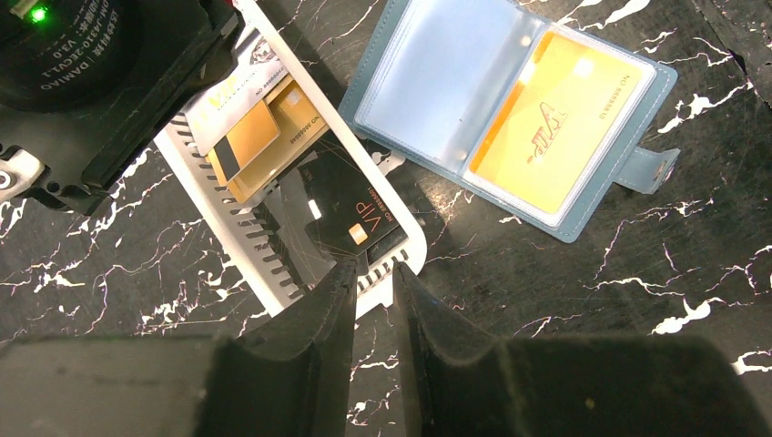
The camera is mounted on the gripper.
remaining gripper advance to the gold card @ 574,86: 10.7 cm
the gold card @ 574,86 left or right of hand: Right
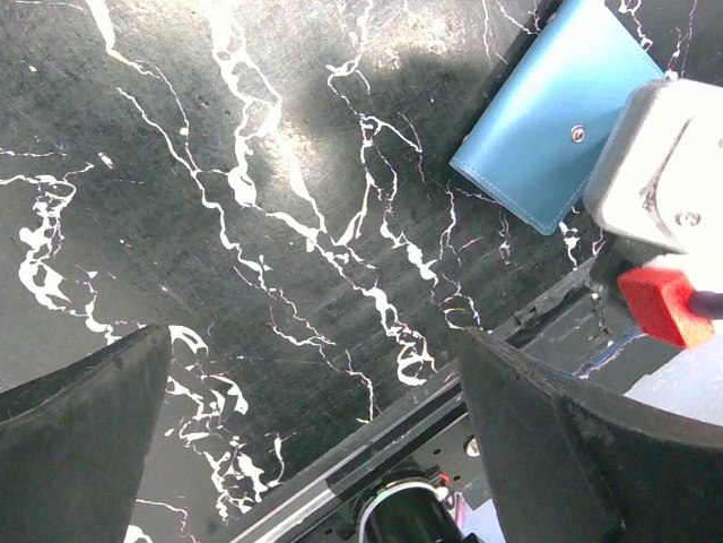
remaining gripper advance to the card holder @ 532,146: 13.4 cm
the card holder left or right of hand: Right
